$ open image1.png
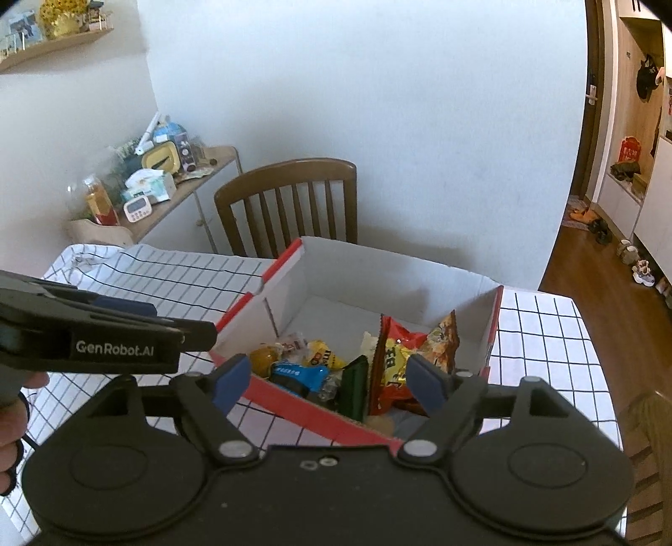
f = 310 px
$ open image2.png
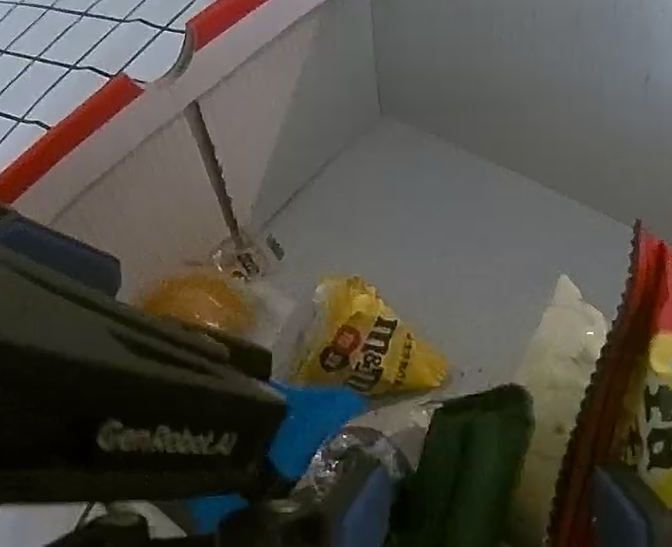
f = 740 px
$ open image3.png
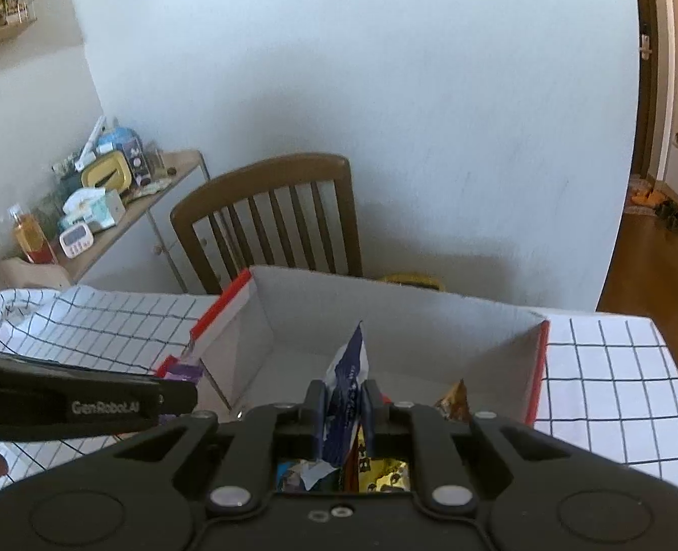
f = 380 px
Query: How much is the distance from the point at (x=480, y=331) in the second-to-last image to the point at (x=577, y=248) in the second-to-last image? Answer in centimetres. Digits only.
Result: 5.6
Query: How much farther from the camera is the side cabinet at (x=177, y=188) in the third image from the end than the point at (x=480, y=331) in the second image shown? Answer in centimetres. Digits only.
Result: 62.3
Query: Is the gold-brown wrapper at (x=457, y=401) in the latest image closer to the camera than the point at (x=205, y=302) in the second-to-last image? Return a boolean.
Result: True
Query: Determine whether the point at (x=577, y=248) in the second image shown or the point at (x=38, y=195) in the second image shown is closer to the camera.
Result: point at (x=38, y=195) in the second image shown
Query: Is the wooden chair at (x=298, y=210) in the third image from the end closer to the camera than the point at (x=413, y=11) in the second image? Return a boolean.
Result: False
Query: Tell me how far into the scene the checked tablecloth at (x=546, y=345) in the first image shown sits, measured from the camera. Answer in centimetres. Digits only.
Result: 36.6
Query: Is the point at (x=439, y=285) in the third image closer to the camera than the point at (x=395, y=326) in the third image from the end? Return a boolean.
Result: False
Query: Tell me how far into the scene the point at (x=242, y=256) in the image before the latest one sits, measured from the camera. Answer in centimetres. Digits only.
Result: 29.8
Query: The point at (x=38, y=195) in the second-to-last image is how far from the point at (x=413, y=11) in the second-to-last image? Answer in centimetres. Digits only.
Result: 16.2
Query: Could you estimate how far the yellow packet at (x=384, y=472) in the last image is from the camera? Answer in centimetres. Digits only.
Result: 18.6
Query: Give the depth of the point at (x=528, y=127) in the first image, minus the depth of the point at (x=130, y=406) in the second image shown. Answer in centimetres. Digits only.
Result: 68.6
